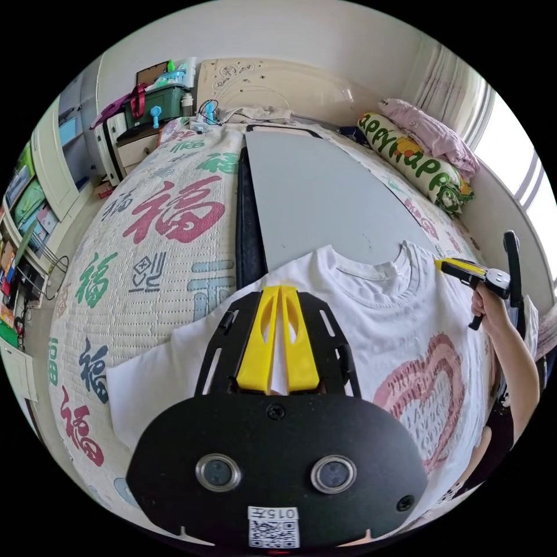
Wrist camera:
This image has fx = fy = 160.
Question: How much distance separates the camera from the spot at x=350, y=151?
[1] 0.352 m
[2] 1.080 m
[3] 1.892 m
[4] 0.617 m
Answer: [2]

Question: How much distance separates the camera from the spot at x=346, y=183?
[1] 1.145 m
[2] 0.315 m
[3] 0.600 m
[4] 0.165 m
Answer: [3]

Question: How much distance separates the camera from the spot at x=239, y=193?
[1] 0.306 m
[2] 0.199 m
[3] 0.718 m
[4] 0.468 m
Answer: [4]

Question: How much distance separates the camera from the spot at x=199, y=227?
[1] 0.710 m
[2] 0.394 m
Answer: [2]

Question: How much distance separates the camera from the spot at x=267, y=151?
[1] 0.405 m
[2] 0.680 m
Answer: [2]

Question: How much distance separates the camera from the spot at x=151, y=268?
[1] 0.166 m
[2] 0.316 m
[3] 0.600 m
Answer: [2]

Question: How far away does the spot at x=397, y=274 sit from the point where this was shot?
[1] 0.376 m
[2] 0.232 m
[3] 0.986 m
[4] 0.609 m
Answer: [1]

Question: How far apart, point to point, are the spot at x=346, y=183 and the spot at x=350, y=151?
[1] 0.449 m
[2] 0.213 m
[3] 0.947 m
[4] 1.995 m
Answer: [3]

